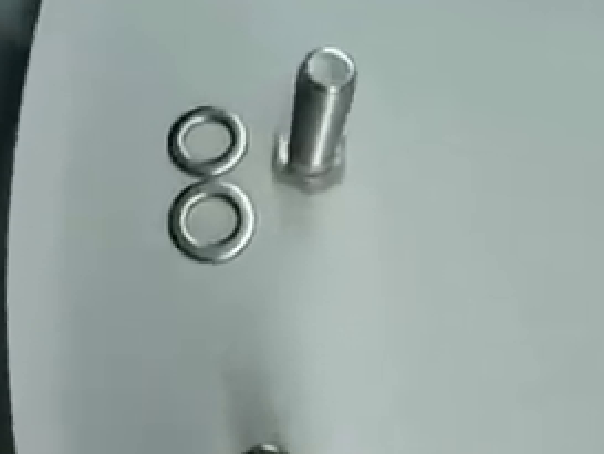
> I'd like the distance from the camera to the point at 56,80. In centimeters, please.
~21.6 centimeters
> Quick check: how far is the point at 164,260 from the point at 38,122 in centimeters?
~10.3 centimeters
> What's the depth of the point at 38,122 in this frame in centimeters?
~20.6 centimeters
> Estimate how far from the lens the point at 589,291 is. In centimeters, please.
~20.5 centimeters
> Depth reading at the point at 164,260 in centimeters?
~18.8 centimeters
